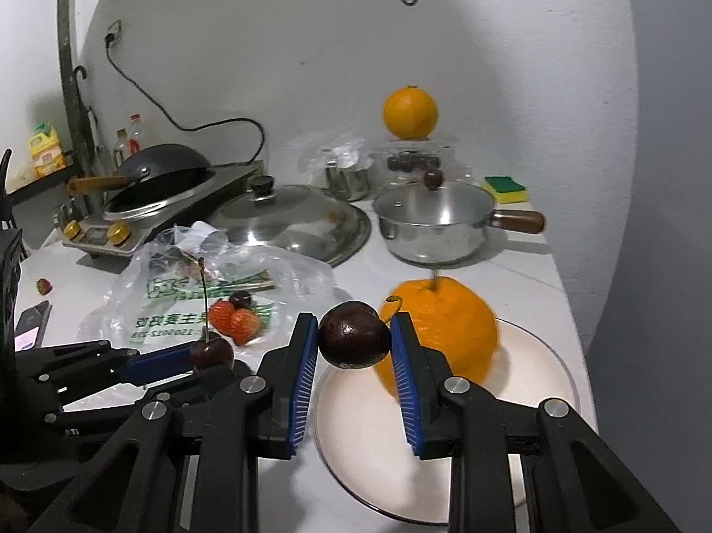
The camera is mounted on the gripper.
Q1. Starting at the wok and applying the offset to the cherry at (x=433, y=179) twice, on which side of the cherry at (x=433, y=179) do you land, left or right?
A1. right

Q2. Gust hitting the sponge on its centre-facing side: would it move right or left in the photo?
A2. right

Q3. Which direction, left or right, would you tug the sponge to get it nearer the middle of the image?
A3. left

